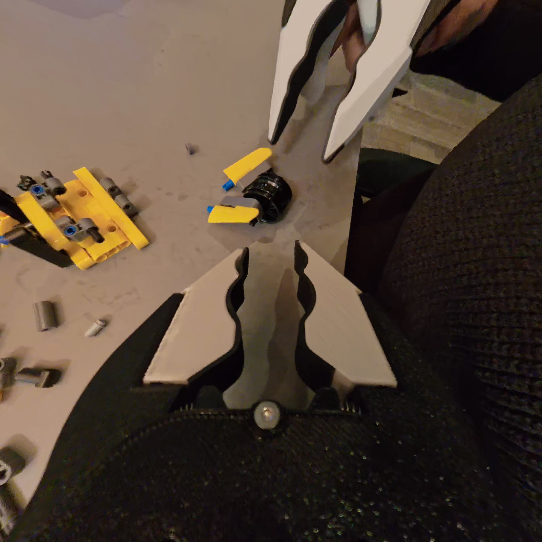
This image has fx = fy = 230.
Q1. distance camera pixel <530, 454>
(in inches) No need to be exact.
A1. Approximately 3 inches.

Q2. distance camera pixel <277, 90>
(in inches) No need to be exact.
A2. Approximately 6 inches.

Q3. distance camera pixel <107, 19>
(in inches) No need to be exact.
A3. Approximately 8 inches.

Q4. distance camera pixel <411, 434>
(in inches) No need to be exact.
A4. Approximately 2 inches.

